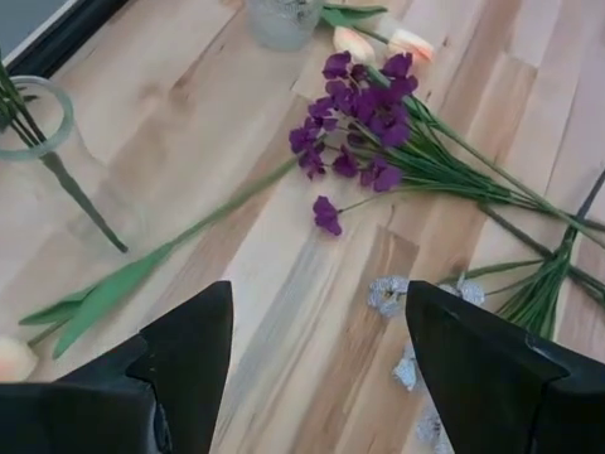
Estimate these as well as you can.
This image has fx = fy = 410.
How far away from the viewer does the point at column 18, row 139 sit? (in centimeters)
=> about 19.5 centimeters
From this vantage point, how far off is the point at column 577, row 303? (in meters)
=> about 0.357 meters
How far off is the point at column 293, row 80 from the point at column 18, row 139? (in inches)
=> about 10.3 inches
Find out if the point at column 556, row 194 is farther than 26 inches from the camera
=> no
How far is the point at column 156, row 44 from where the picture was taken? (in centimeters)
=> about 38.9 centimeters
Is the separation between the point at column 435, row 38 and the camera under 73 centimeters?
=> yes
